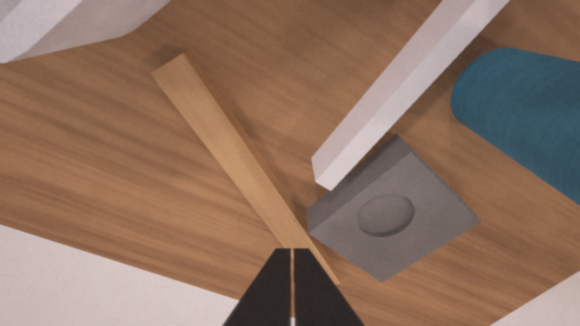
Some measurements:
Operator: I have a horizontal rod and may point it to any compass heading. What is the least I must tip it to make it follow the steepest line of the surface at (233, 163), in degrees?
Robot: About 0 deg.
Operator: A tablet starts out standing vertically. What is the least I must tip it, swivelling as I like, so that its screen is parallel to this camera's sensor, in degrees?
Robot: About 59 deg.
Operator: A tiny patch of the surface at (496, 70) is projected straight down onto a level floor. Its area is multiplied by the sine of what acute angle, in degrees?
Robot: About 0 deg.
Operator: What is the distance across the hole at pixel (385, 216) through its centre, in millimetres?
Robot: About 29 mm.
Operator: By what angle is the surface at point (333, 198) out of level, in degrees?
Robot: About 90 deg.
